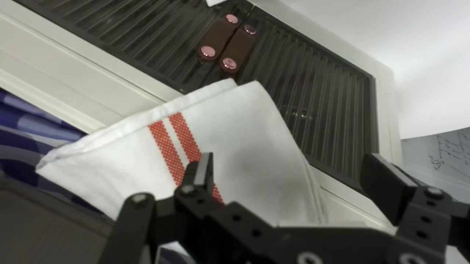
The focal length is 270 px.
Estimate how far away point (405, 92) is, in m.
0.42
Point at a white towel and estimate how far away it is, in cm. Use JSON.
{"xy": [129, 160], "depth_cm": 18.8}
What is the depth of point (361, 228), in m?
0.10
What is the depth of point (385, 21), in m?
0.37
